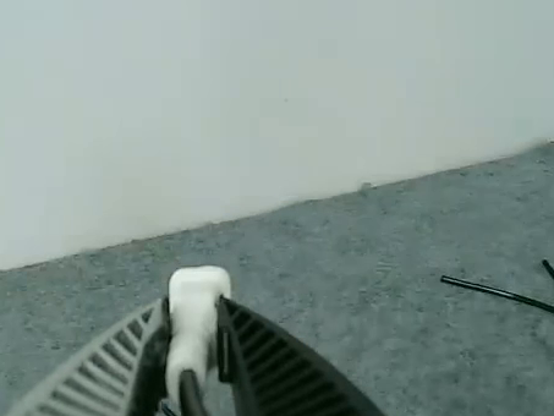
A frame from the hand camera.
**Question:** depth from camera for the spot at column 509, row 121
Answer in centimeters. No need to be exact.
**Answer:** About 71 cm

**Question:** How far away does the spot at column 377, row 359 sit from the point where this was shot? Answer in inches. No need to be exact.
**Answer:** About 17 in

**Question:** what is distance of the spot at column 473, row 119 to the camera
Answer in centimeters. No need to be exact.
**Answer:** About 67 cm

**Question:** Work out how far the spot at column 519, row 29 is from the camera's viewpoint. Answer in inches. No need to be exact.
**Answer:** About 25 in

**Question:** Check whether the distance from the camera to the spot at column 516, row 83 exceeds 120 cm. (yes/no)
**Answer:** No

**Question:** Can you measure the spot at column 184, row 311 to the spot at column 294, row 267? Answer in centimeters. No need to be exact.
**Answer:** About 40 cm

